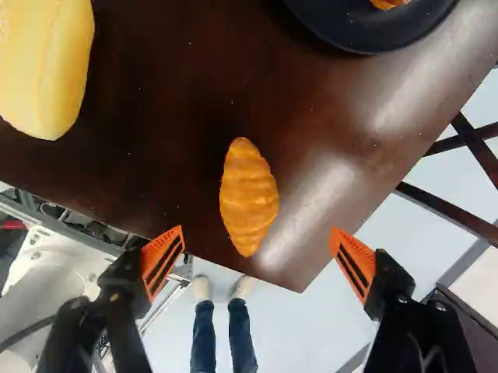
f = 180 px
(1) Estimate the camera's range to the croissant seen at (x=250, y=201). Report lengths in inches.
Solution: 7.4 inches
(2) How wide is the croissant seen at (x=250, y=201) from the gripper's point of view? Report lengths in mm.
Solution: 64 millimetres
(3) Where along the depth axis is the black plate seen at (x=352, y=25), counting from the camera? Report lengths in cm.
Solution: 17.6 centimetres
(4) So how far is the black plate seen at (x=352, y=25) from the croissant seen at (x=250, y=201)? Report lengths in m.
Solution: 0.199 metres
